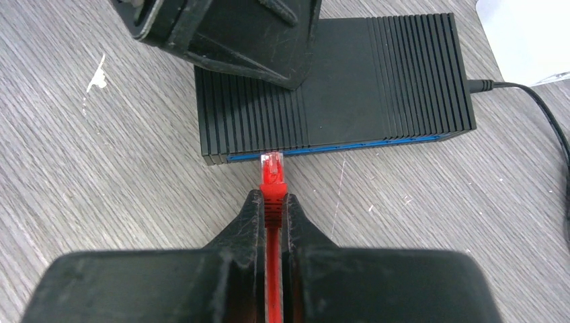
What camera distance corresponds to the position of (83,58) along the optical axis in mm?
160

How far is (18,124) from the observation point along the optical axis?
14.9 centimetres

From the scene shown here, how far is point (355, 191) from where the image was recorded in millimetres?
162

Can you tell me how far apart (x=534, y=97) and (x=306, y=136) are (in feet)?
0.53

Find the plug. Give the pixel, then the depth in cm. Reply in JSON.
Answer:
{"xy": [271, 164], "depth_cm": 13.5}

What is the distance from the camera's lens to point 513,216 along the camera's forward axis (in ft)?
0.56

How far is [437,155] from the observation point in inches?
6.78

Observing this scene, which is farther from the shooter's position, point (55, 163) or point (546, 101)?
point (546, 101)

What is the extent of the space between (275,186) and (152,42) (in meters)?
0.08

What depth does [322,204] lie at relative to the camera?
0.521 feet

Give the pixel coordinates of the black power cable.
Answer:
(546,110)

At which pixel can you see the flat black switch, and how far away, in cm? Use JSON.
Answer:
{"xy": [336, 74], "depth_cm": 14.2}

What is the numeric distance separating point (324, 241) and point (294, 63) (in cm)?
7.0

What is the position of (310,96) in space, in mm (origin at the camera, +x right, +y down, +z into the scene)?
(14, -33, 139)

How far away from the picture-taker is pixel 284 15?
9.3cm

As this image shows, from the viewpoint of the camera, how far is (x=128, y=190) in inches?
5.87

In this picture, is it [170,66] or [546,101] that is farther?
[546,101]

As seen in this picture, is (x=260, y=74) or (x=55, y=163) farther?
(x=55, y=163)

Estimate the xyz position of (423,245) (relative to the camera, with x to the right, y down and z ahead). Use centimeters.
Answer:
(7.9, 4.5, 16.1)

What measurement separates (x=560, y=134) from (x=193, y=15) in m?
0.23
